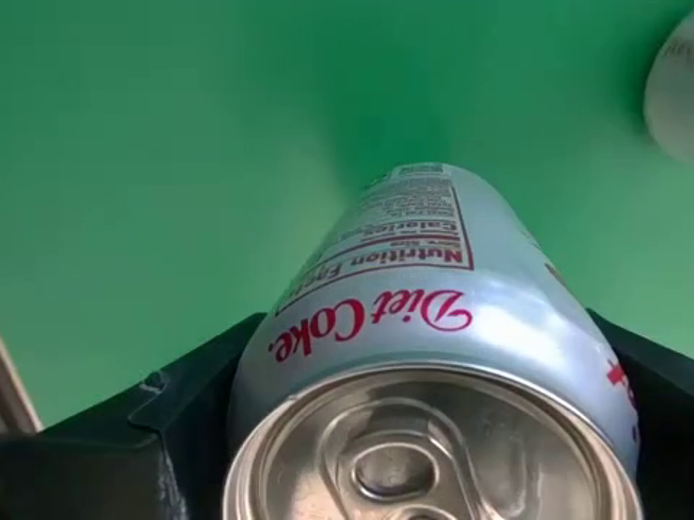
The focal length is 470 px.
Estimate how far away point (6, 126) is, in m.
0.180
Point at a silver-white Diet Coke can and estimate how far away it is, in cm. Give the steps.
Pixel: (431, 402)
Opposite edges: (250, 341), (605, 341)
Apparent size = 605 - 250 = 355 px
Physical size: about 5.9 cm
Depth = focal length * physical size / apparent size = 470 * 5.9 / 355 = 7.8 cm
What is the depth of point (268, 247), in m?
0.214
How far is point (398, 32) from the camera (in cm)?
17.8
